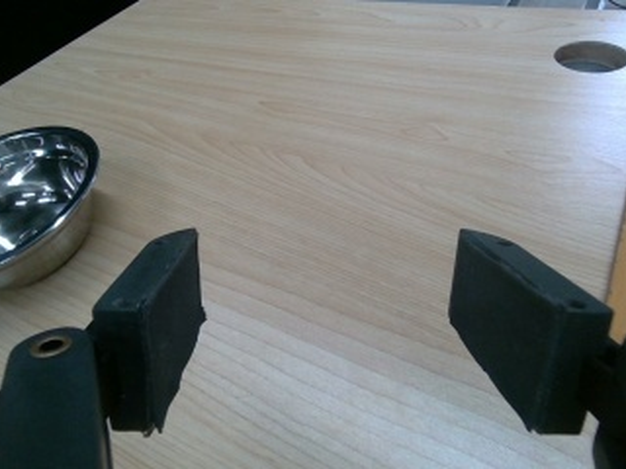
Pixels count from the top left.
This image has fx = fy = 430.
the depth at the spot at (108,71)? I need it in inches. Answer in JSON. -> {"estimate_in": 17.4}
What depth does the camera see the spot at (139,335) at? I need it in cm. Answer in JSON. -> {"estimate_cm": 6.6}
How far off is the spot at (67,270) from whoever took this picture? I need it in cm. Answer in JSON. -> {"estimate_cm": 25.5}
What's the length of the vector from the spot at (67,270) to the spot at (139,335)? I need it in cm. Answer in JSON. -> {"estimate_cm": 22.8}
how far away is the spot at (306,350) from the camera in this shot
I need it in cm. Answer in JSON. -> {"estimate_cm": 20.3}
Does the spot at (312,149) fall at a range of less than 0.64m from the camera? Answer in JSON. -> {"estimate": true}
